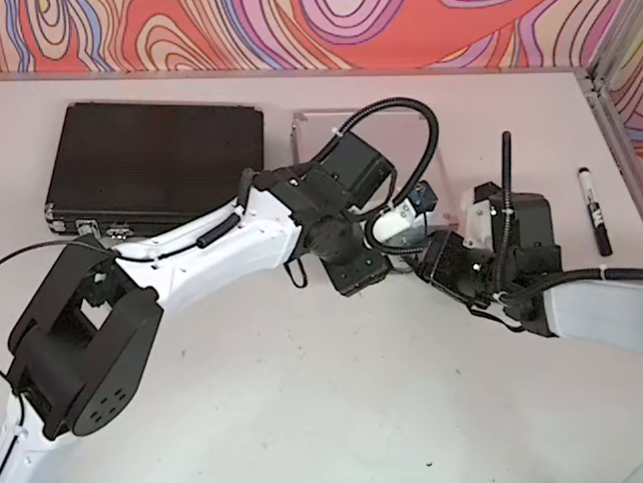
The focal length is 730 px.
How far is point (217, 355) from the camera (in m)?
0.914
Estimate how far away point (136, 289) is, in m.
0.539
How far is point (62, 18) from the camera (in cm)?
117.3
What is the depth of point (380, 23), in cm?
119.1
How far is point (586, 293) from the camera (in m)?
0.650
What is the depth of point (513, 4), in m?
1.161
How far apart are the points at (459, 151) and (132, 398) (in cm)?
68.2
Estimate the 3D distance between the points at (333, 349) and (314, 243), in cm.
29.5
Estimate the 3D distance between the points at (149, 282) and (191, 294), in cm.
4.2
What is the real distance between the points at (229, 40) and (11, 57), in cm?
36.7
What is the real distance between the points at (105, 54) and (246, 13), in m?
0.249
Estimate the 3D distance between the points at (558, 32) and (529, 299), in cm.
64.7
